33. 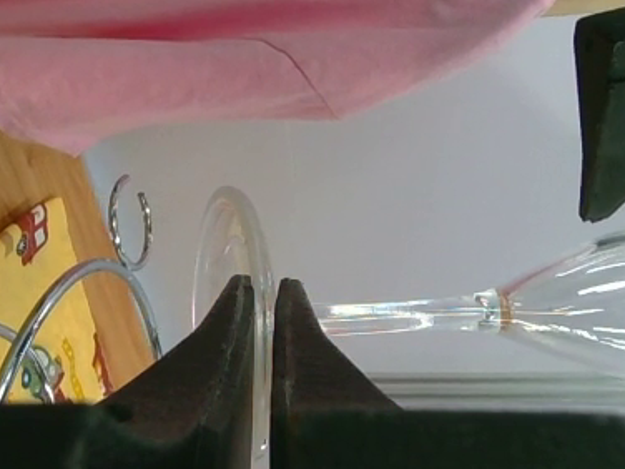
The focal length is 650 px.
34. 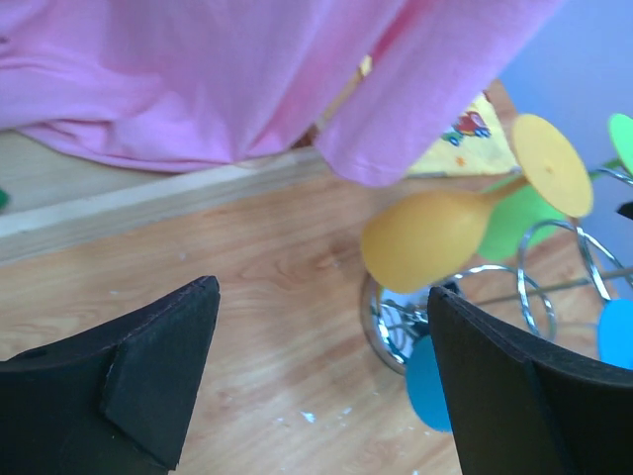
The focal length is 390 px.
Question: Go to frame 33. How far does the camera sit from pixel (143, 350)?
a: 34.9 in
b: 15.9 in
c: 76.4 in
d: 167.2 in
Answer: a: 34.9 in

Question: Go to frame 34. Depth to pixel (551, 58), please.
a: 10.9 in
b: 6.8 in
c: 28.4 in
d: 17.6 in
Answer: c: 28.4 in

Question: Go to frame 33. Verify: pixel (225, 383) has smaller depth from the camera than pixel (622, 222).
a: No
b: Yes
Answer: b: Yes

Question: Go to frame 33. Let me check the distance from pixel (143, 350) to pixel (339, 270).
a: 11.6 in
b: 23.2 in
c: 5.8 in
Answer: a: 11.6 in

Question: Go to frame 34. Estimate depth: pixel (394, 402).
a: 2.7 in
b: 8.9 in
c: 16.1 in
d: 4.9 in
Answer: c: 16.1 in

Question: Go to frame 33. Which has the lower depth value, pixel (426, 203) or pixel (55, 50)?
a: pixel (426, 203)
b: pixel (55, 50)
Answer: b: pixel (55, 50)

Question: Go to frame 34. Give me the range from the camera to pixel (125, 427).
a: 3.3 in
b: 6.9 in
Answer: a: 3.3 in

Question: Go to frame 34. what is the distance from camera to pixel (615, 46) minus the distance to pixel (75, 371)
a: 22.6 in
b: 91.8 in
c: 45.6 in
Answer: a: 22.6 in

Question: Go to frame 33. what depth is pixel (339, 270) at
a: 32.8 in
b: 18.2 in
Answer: a: 32.8 in

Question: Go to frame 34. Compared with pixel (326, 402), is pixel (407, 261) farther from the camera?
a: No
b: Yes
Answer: a: No

